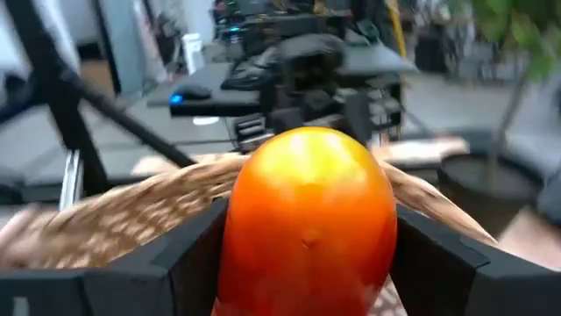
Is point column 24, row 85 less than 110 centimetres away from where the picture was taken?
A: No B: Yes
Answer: B
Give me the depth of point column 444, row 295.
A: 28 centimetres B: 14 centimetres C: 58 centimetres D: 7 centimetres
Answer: D
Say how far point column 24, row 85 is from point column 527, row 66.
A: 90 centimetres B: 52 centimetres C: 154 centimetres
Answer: A
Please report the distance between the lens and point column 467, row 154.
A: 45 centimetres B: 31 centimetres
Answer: A
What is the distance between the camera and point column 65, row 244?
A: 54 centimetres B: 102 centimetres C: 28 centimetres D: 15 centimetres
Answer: D
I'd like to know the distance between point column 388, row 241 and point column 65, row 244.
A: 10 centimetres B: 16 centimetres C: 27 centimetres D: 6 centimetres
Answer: B
